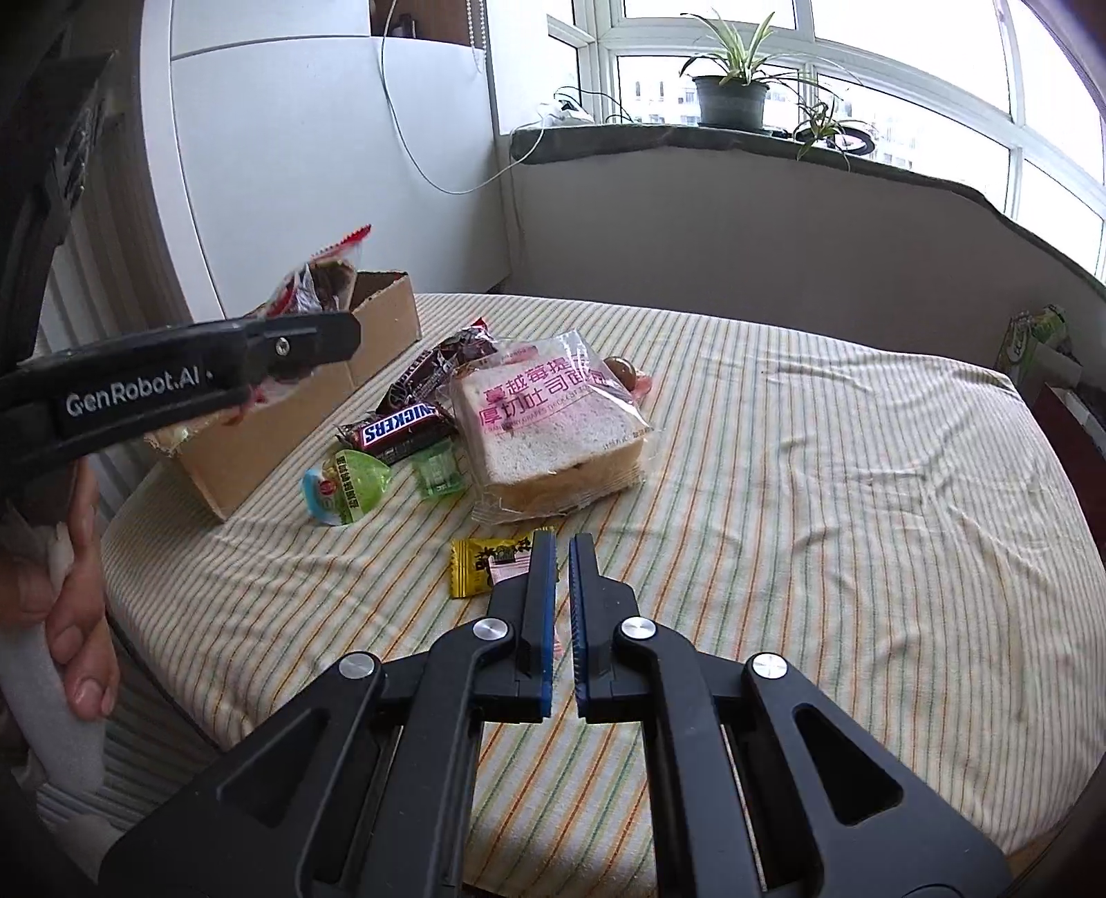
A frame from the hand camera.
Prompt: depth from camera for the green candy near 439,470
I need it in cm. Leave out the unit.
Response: 22.5

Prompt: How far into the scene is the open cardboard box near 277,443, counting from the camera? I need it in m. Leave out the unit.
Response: 0.241

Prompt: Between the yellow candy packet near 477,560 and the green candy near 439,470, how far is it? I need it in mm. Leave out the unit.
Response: 65

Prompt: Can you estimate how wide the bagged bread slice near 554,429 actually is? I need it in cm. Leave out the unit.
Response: 8.9

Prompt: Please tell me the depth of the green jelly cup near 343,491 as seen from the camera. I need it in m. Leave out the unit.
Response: 0.206

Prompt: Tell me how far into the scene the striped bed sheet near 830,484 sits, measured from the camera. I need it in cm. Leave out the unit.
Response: 20.0

